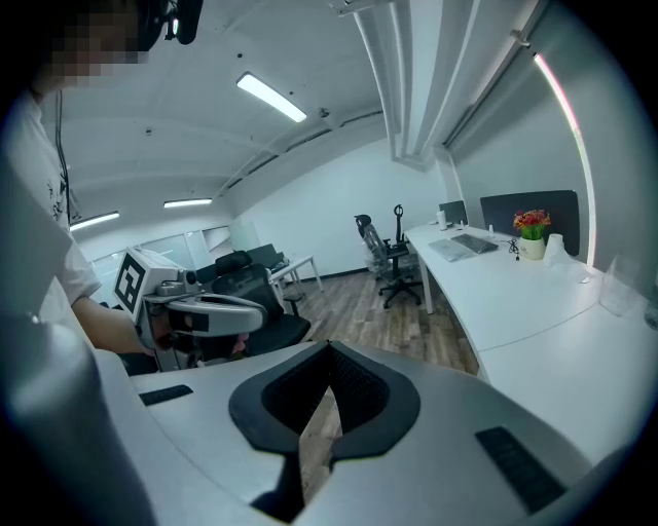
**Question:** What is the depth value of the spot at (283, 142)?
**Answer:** ~297 cm

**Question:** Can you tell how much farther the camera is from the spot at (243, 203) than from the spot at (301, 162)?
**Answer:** ~94 cm

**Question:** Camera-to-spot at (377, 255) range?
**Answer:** ~174 cm

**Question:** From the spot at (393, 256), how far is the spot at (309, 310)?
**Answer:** ~155 cm

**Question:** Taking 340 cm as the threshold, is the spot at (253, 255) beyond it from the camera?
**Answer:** Nope

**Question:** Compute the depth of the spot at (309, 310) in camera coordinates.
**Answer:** ~243 cm

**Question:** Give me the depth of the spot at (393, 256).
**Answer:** ~155 cm

